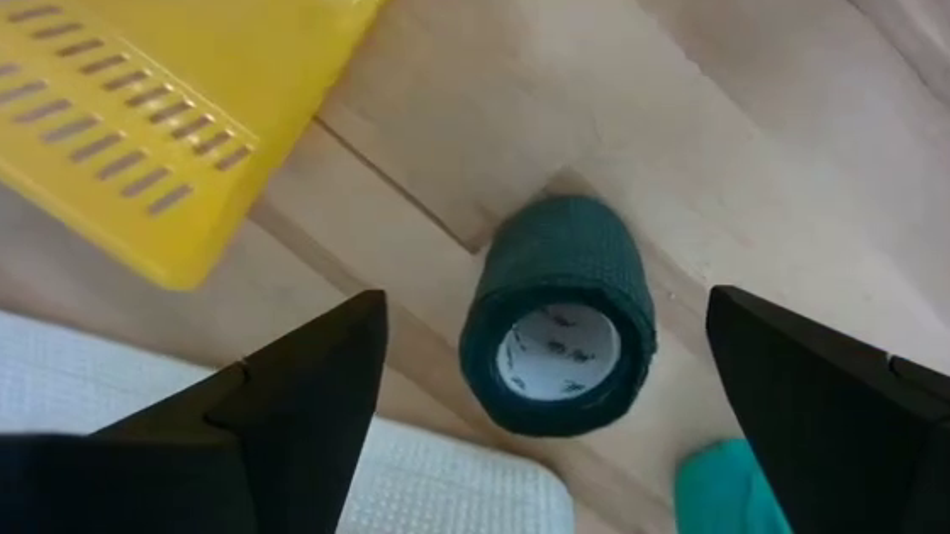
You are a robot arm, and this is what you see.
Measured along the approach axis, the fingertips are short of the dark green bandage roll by 2.8cm.
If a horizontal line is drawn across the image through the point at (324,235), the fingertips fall below it.
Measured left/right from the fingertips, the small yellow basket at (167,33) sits 11.2cm left.
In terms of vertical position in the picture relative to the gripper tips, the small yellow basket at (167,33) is further up.
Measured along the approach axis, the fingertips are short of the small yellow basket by 7.6cm.
